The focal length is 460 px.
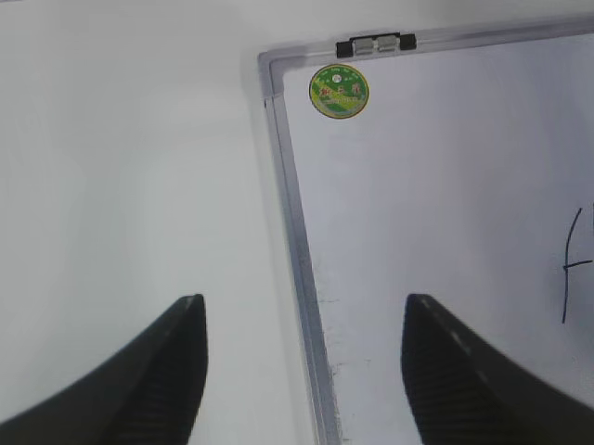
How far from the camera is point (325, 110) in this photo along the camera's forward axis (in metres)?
0.408

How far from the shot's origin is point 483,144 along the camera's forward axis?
1.338 feet

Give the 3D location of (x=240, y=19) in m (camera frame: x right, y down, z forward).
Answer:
(-0.052, -0.174, 0.427)

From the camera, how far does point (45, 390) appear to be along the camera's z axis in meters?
0.344

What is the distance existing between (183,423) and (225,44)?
1.237 feet

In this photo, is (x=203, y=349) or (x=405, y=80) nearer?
(x=203, y=349)

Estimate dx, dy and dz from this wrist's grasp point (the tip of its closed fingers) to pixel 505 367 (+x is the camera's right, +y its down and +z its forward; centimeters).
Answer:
(3.5, -0.3, -3.7)

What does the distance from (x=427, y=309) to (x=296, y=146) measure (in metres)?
0.304

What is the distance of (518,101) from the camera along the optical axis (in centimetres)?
42.0

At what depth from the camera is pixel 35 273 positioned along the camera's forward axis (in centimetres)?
36.3

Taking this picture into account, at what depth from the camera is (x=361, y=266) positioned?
376 millimetres

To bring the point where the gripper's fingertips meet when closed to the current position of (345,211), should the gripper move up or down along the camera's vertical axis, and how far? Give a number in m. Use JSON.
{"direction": "up", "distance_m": 0.028}

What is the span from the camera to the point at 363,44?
1.387 ft

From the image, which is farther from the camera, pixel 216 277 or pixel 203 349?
pixel 216 277

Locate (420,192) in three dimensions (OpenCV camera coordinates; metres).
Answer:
(0.107, -0.013, 0.394)

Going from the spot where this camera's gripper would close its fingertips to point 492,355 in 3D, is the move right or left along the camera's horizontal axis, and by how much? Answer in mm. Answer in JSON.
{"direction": "right", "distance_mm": 35}

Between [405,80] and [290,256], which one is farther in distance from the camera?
[405,80]

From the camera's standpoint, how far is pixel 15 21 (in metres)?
0.414

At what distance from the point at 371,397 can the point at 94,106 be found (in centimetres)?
33.3

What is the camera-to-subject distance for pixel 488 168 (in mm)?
403

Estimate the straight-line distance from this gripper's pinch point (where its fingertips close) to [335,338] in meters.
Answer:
0.253

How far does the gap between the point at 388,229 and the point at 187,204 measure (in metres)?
0.170

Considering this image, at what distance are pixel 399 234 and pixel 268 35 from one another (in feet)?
0.714

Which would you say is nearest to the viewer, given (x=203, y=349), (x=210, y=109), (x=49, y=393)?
(x=203, y=349)

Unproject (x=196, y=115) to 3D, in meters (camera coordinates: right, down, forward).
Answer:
(-0.089, -0.081, 0.402)

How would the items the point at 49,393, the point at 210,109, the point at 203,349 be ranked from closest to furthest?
the point at 203,349 → the point at 49,393 → the point at 210,109

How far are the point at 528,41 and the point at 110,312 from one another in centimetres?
44.3
